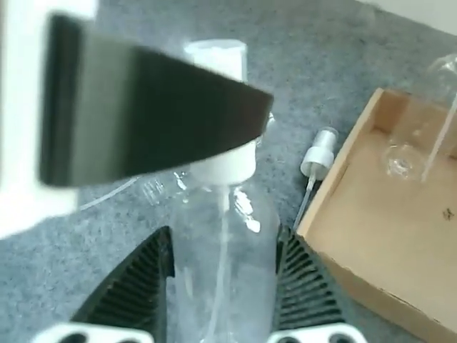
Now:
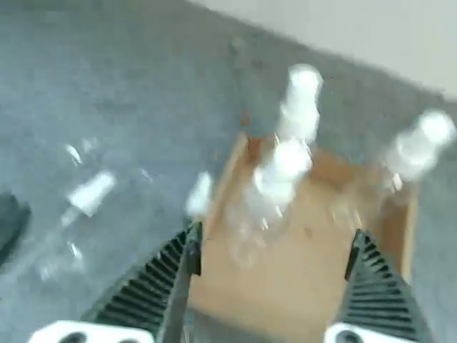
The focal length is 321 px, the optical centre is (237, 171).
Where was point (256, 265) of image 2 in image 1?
[381, 234]
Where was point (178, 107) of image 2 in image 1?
[294, 72]
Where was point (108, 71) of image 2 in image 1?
[227, 36]
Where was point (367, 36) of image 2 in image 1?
out of view
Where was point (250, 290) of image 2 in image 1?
[374, 259]
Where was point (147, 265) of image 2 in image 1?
on the gripper
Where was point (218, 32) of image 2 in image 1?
[339, 16]
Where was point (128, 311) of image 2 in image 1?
on the gripper
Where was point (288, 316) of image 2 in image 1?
[424, 299]
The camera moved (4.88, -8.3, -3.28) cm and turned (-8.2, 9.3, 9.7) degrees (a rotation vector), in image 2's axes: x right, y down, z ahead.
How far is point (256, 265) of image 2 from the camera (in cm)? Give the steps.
Match in image 1: (381, 234)
Lens distortion: small
Without the rotation = (381, 234) rotated by (8.2, -9.3, -9.7) degrees = (325, 166)
Parallax in y = 166 - 265 = -99 px
Pixels from centre = 166 - 171 = -5 px
Depth = (focal length × move down - pixels from centre × move ahead) / parallax = (321 × (-8.3) - (-5) × (-3.28)) / (-99) = (-2664.3 - 16.4) / (-99) = -2680.7 / (-99) = 27.1 cm
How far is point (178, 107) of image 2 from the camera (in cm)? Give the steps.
Match in image 1: (294, 72)
Lens distortion: small
Without the rotation = (294, 72) rotated by (8.2, -9.3, -9.7) degrees = (221, 16)
Parallax in y = 16 - 107 = -91 px
Pixels from centre = 16 - 171 = -155 px
Depth = (focal length × move down - pixels from centre × move ahead) / parallax = (321 × (-8.3) - (-155) × (-3.28)) / (-91) = (-2664.3 - 508.4) / (-91) = -3172.7 / (-91) = 34.9 cm
